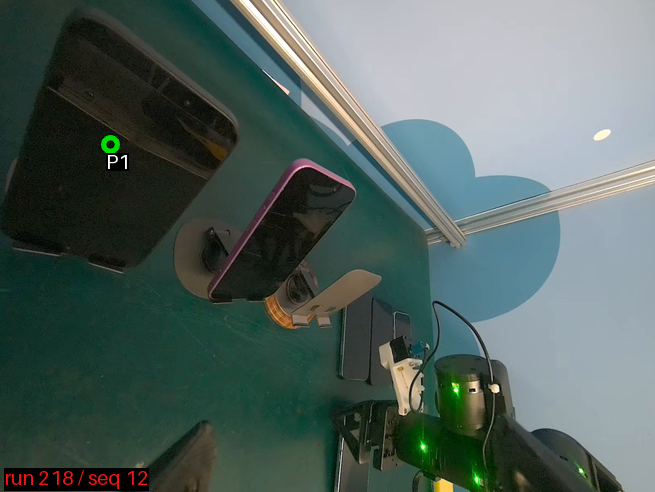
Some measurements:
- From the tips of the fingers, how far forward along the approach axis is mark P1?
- 0.088 meters.
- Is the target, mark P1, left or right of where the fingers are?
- Left.
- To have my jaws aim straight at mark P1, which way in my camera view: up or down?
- Up.
